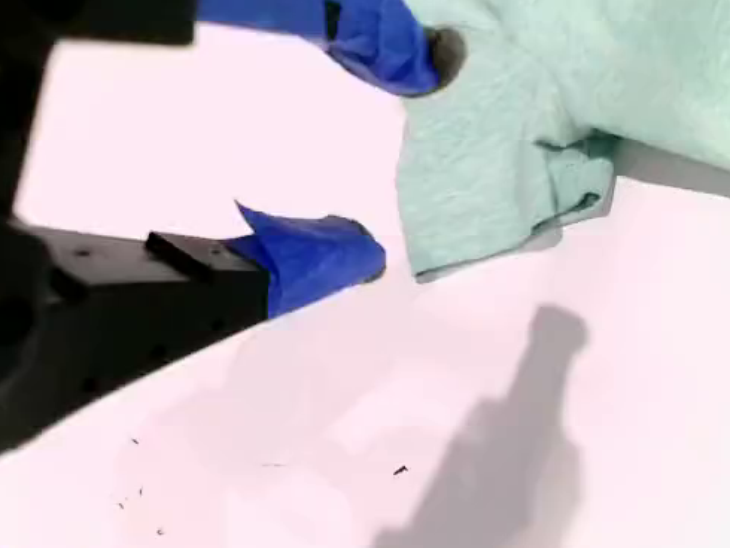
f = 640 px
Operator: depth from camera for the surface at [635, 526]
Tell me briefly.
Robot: The surface at [635, 526] lies at roughly 0.140 m from the camera.
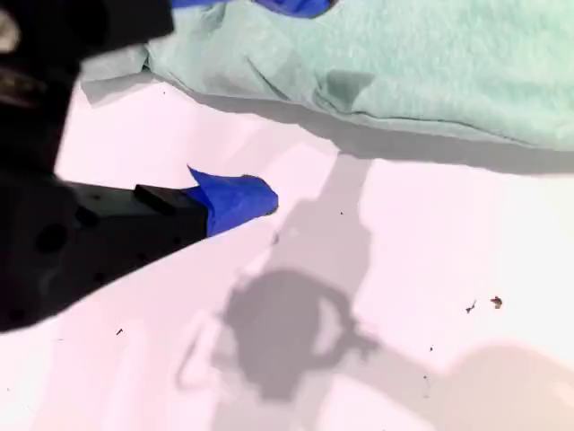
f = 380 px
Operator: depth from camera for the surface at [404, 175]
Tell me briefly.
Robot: The surface at [404, 175] lies at roughly 0.135 m from the camera.
